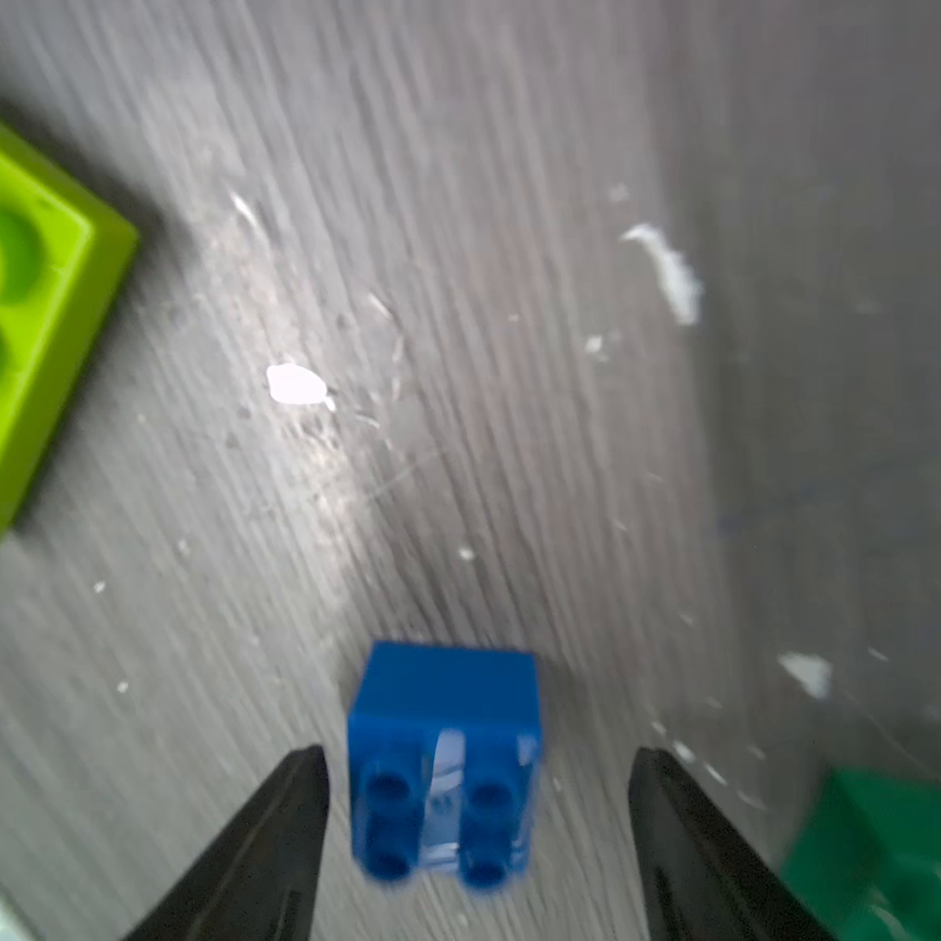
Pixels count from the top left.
Drawing a vertical line through the blue brick @ (446, 727), how many of the small green brick @ (911, 860) and the blue brick @ (446, 727) lie strictly to its right in the picture: one or none?
A: none
B: one
B
The gripper is over the blue brick @ (446, 727) and must go to the small green brick @ (911, 860). Which way across the image should it move, right or left?
A: left
B: right
B
